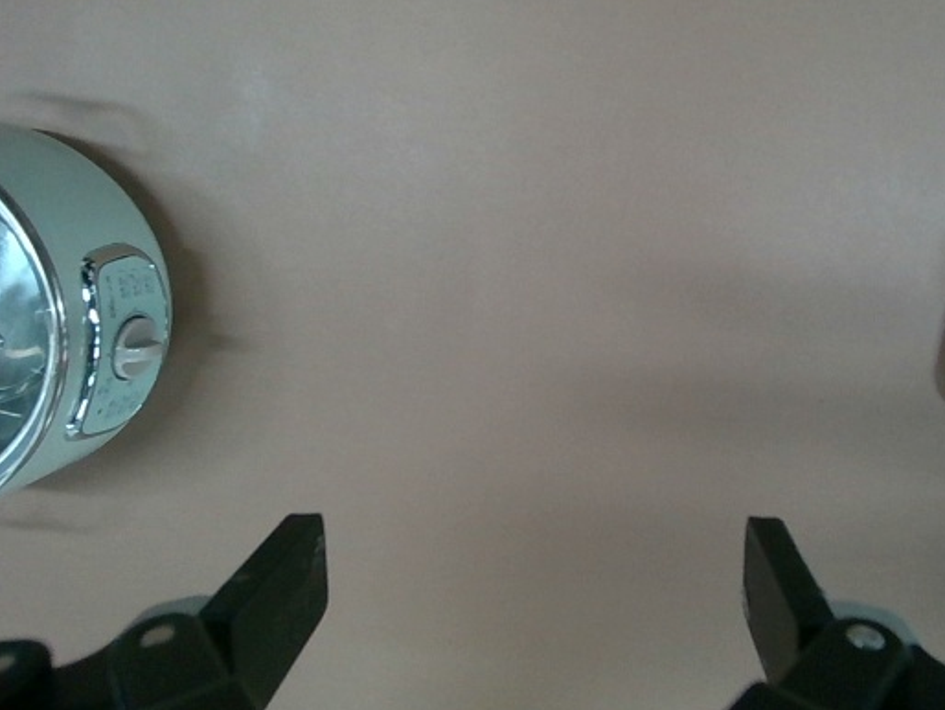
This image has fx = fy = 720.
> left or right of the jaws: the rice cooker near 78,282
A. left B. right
A
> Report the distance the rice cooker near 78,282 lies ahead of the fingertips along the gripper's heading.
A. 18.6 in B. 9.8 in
B
